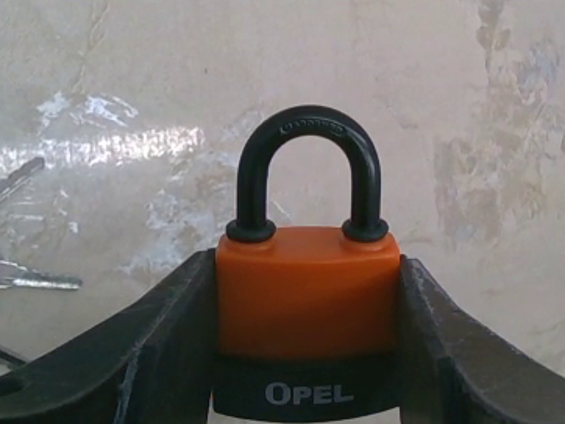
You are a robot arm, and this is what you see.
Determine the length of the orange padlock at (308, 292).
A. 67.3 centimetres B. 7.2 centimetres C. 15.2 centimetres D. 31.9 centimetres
B.
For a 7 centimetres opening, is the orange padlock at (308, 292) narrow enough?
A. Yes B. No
A.
